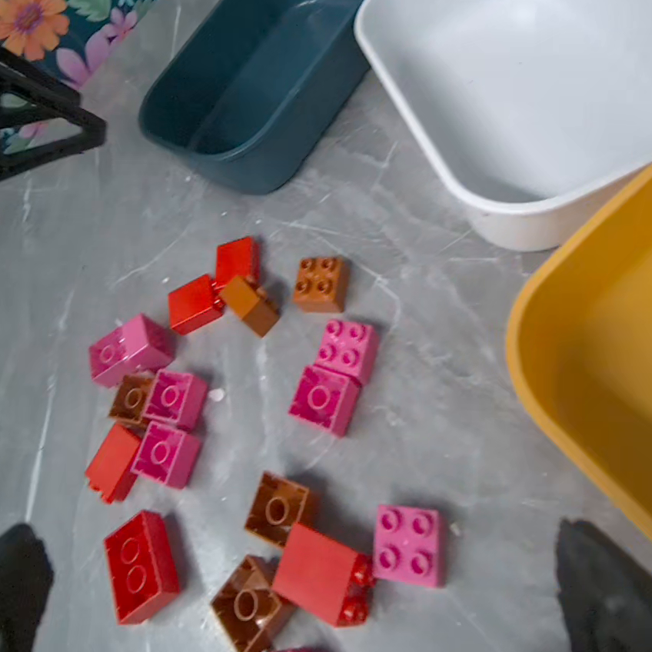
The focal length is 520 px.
Q: If this photo were flipped horizontally, which side would the white container at (553, 61) be on, right or left?
(a) left (b) right
A: (a)
Q: Copying the photo's arrangement of the red lego at (138, 548) and the small pink lego at (410, 542) onto a shelf, which side would the small pink lego at (410, 542) occupy, right or left?
(a) right (b) left
A: (a)
Q: Packing a shelf left to right in the order shown in the photo, does the small pink lego at (410, 542) go in after or before the red lego at (138, 548)?
(a) before (b) after
A: (b)
